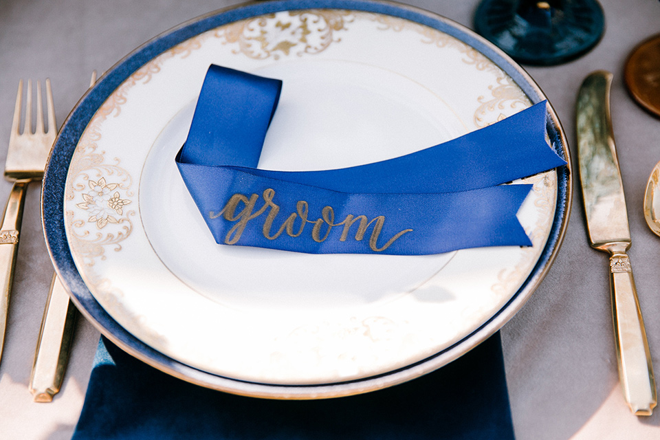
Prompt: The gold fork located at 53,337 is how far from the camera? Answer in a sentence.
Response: The distance from the camera to the gold fork located at 53,337 is 30.5 centimeters.

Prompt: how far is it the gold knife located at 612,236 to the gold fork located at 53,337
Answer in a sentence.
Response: A string stretched from the gold knife located at 612,236 to the gold fork located at 53,337 would measure 28.8 centimeters.

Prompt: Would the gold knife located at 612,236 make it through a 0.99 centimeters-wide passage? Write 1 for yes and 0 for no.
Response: 0

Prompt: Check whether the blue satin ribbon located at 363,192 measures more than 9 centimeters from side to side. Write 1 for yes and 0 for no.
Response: 0

